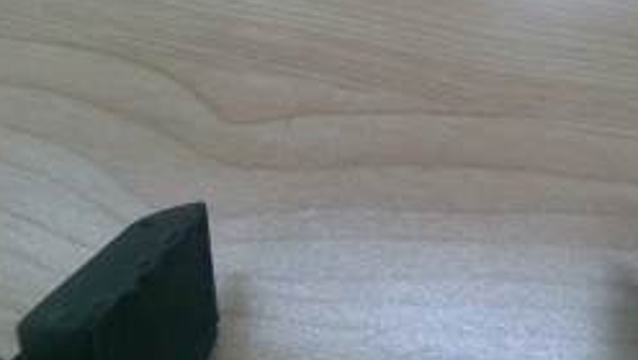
I wonder if point (93, 302) is further away from the camera than point (595, 176).
No

I wonder if point (621, 248) is further away from the camera than point (281, 135).
No

distance from point (281, 135) to point (621, 248)? Reply in plain English.
Straight-line distance, point (281, 135) to point (621, 248): 8 centimetres.

